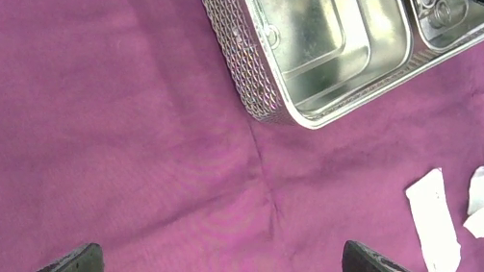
**Question:** How far must the jaws travel forward to reach the level of the cloth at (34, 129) (centimetres)? Answer in JSON.
**Answer:** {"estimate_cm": 13.3}

**Question:** For the cloth, what's the left/right correction for the gripper (centimetres)? Answer in JSON. Count right as positive.
**Answer:** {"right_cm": -12.6}

